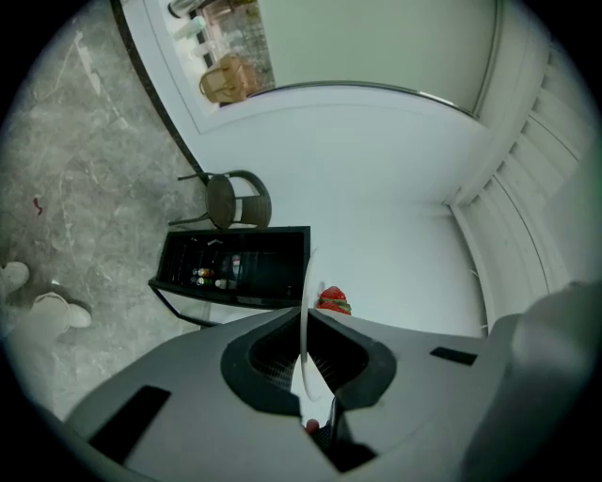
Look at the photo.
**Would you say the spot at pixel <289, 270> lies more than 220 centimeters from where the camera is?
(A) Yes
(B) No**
B

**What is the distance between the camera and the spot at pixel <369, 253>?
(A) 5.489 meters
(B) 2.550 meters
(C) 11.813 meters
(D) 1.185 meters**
D

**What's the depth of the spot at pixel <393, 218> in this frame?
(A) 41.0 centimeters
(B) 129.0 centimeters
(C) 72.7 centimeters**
B

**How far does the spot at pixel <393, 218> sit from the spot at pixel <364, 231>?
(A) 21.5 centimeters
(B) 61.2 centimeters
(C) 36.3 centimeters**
C

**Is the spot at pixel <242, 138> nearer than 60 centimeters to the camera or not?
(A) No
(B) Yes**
A

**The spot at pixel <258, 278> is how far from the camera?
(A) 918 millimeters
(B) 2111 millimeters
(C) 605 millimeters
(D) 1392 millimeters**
A

